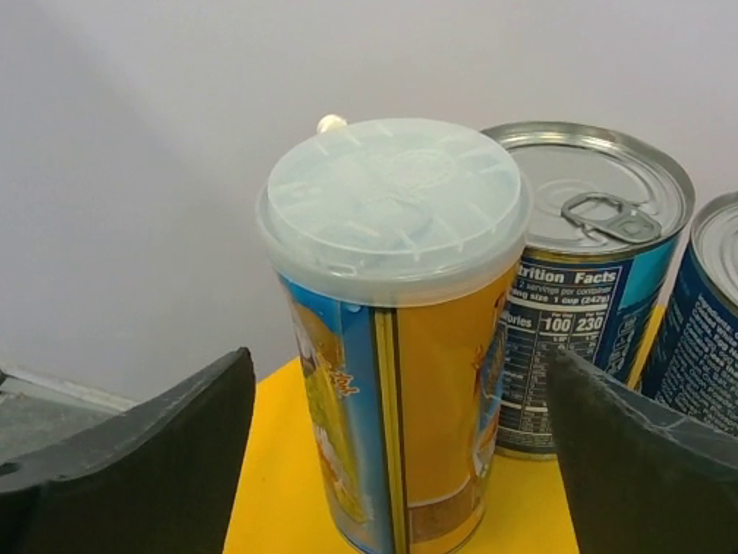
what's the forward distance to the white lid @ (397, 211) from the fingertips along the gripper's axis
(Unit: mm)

14 mm

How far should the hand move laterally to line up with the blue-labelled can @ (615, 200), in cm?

Right 7.2 cm

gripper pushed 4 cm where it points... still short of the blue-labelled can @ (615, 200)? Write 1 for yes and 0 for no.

1

